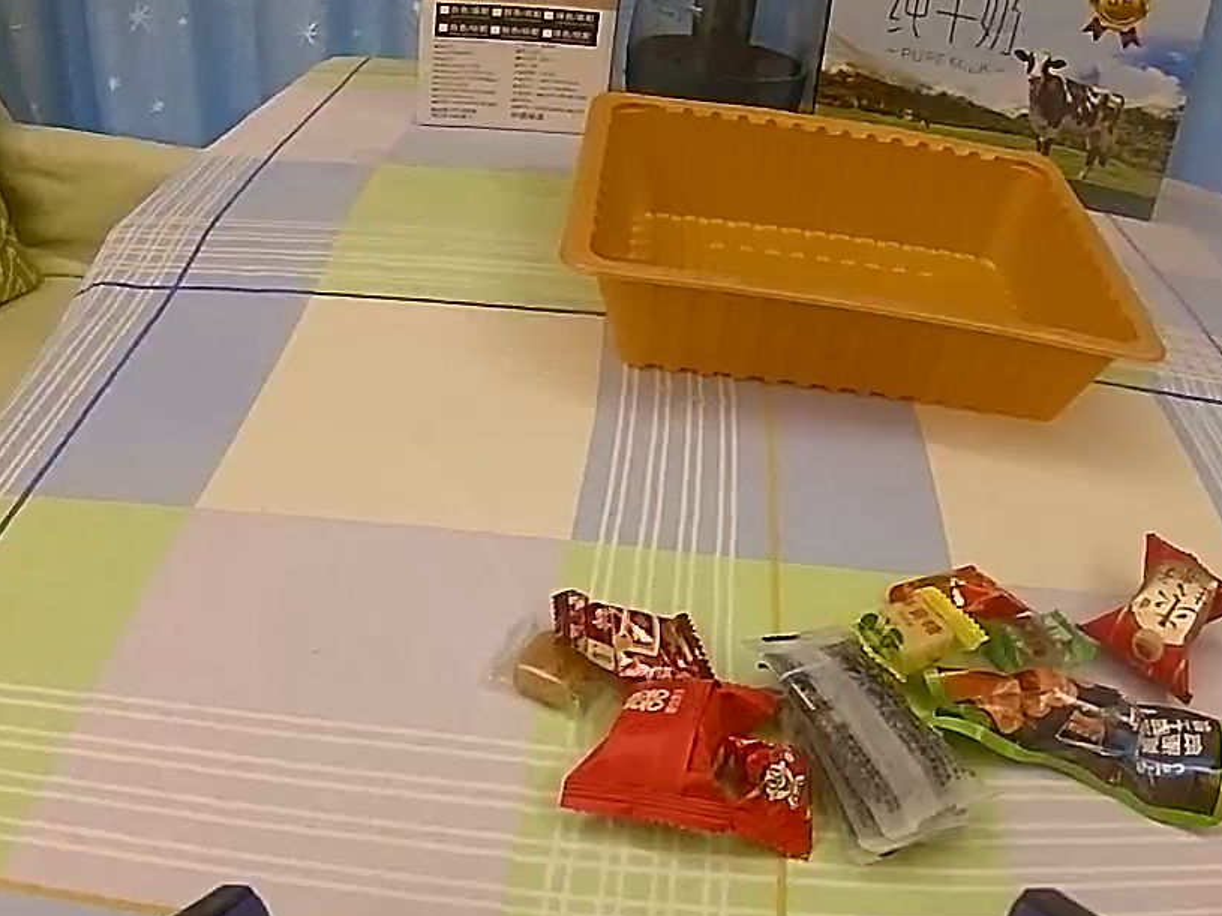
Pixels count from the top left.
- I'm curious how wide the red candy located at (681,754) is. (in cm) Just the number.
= 6
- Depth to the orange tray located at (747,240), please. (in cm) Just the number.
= 61
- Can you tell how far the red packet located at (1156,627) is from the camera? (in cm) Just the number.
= 38
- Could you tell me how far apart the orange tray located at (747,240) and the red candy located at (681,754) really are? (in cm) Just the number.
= 39
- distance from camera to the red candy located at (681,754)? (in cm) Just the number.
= 32
